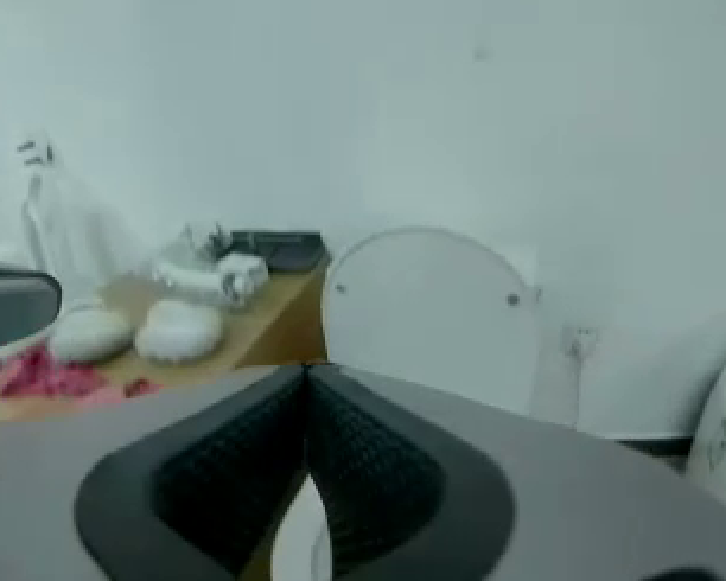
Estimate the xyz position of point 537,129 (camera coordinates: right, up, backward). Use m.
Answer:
(0.325, 0.271, -0.579)

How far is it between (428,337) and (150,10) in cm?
101.8

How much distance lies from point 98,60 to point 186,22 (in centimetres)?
42.2

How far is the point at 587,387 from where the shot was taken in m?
0.854

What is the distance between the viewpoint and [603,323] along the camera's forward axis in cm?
75.5

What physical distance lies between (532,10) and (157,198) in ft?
3.555

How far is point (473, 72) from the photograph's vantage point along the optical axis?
0.552 metres

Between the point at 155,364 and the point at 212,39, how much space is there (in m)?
0.717

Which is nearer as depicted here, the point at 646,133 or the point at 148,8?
the point at 646,133

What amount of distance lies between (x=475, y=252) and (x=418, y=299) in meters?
0.114

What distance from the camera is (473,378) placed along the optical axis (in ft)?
1.951

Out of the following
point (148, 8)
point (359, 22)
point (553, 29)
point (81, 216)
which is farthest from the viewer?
point (81, 216)

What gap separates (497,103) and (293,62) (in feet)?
1.390

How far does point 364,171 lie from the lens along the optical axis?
2.374 ft

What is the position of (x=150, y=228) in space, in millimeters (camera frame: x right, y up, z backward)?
(-696, 172, -1049)

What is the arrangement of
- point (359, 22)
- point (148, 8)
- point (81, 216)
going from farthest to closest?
point (81, 216) > point (148, 8) > point (359, 22)

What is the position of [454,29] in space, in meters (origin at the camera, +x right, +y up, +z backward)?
(0.178, 0.443, -0.515)

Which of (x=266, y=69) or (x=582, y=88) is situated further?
(x=266, y=69)

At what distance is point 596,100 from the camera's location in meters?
0.520

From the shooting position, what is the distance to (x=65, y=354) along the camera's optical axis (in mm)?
534

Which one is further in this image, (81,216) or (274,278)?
(81,216)

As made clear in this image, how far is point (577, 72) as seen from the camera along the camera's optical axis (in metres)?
0.501

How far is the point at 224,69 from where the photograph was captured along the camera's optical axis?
68.0cm
